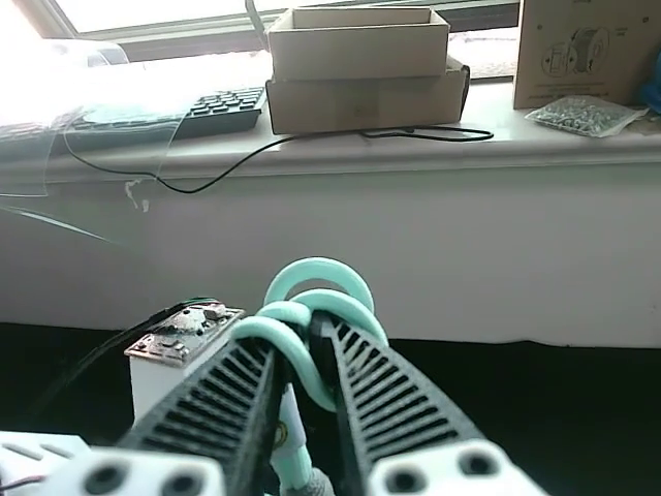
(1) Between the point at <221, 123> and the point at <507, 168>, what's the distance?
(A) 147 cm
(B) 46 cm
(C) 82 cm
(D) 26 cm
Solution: (D)
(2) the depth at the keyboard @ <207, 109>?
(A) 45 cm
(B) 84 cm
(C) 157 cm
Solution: (A)
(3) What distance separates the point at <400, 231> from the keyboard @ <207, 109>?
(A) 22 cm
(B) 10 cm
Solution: (A)
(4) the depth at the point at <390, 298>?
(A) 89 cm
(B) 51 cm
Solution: (B)
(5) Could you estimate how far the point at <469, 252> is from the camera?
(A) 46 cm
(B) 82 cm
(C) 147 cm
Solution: (A)
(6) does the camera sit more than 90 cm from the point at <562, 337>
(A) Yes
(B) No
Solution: (B)
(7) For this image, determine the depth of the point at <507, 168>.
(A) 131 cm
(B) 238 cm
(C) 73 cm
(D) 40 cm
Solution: (D)
